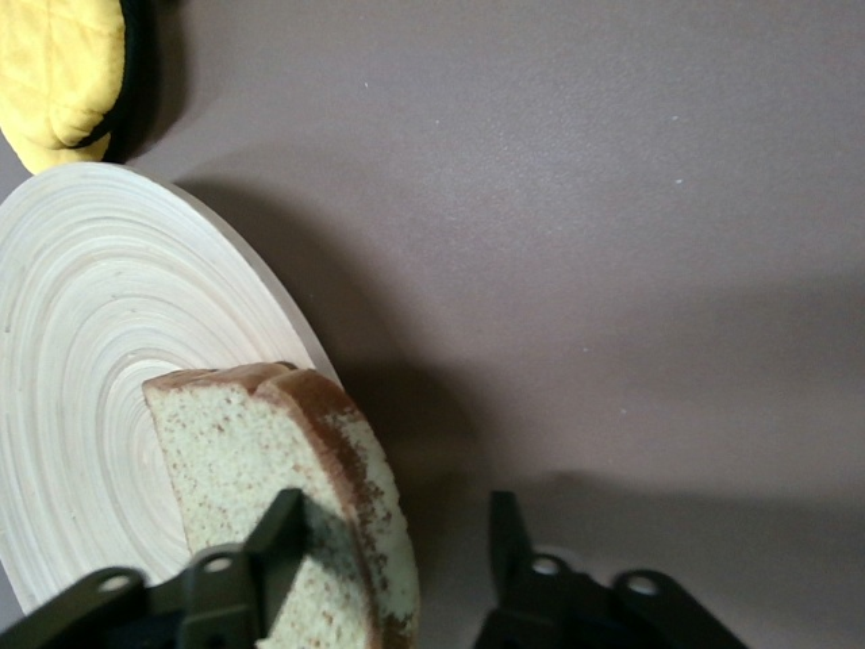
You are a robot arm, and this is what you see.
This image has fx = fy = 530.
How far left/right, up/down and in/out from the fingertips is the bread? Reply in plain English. Roughly 1.9 inches to the left, 1.0 inches up and 0.1 inches forward.
